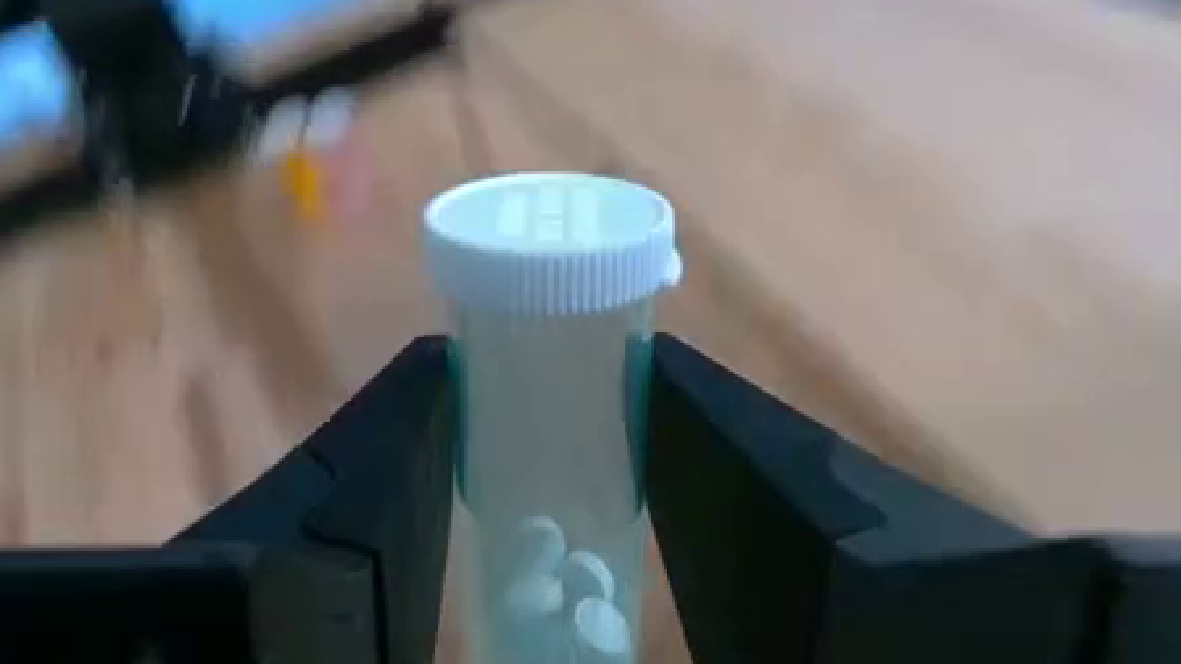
The white cap seen at column 547, row 238 — how wide is it in reality, in cm? Answer: roughly 2.7 cm
